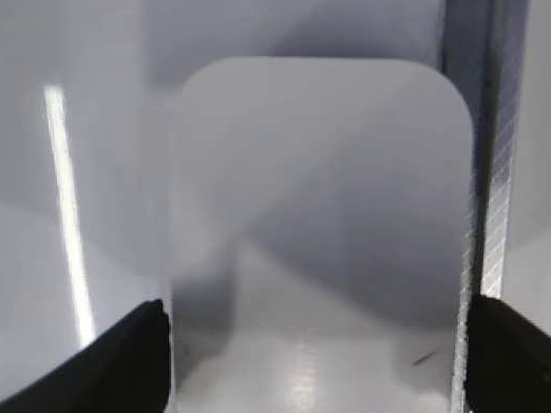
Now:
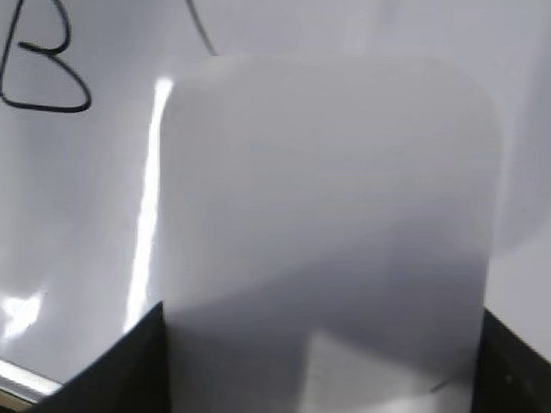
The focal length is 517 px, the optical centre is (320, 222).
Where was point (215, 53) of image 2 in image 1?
out of view
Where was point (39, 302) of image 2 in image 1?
out of view
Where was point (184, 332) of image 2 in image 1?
moved
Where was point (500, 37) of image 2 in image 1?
out of view
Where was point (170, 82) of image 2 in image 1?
out of view
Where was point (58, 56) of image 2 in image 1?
out of view
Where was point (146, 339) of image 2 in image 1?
on the gripper
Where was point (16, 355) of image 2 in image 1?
out of view
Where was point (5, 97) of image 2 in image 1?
out of view
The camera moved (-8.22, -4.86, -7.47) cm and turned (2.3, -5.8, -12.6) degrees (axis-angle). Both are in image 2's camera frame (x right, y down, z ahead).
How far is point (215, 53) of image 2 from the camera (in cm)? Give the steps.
In image 1: out of view, so can't triangulate
Depth by eye ≈ 22.5 cm
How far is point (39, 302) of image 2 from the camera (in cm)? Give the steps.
In image 1: out of view, so can't triangulate
Depth by eye ≈ 28.1 cm
